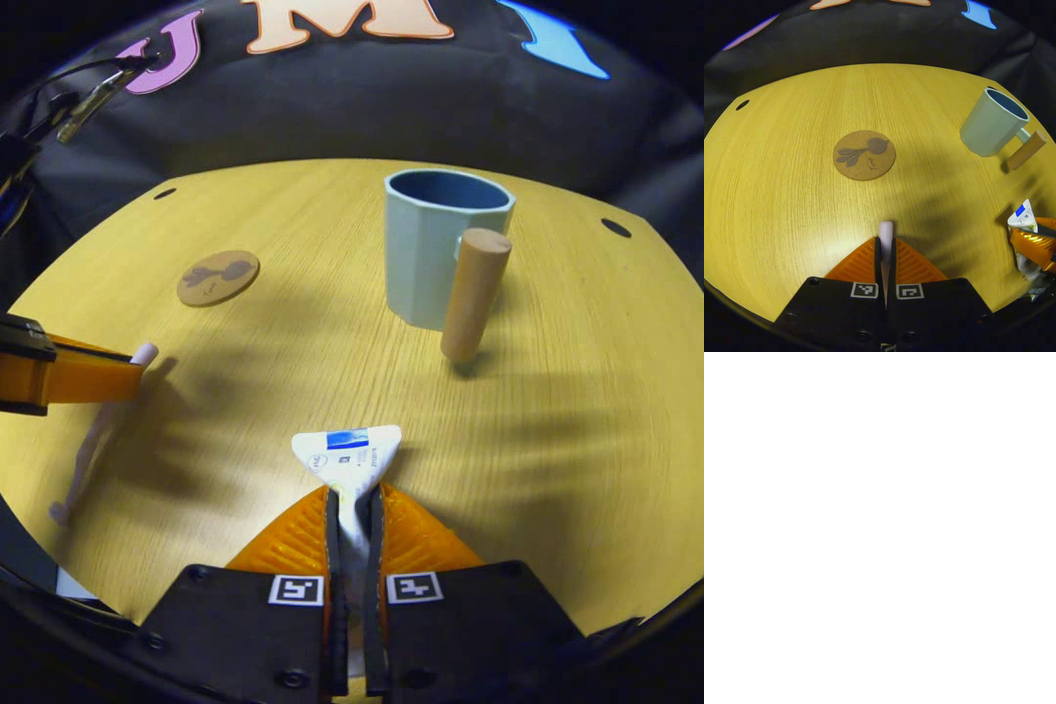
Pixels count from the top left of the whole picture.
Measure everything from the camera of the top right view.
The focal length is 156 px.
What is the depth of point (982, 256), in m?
0.153
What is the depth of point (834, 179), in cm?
19.5
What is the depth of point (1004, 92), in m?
0.383
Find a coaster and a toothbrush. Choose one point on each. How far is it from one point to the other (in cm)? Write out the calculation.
Coaster: pixel (863, 154), depth ≈ 20.9 cm
Toothbrush: pixel (886, 234), depth ≈ 14.2 cm
Difference in the image plane ≈ 10.2 cm
Depth difference = 20.9 - 14.2 = 6.7 cm
Total distance = √(difference in the image plane² + depth difference²) = √(10.2² + 6.7²) = 12.2 cm
